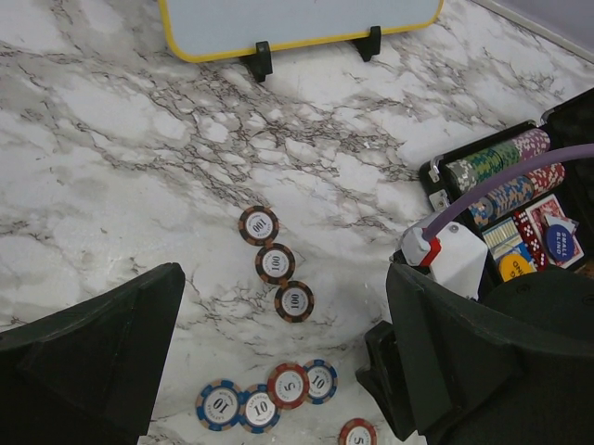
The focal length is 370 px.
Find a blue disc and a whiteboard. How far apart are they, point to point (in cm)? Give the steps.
Blue disc: pixel (261, 414), depth ≈ 31.7 cm
Whiteboard: pixel (205, 30), depth ≈ 33.4 cm
Gap across the image ≈ 35.2 cm
Depth gap = 33.4 - 31.7 = 1.7 cm
Total distance = sqrt(gap across the image^2 + depth gap^2) = sqrt(35.2^2 + 1.7^2) = 35.2 cm
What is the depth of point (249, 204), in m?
0.359
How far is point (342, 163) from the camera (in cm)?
40.7
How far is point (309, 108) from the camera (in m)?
0.408
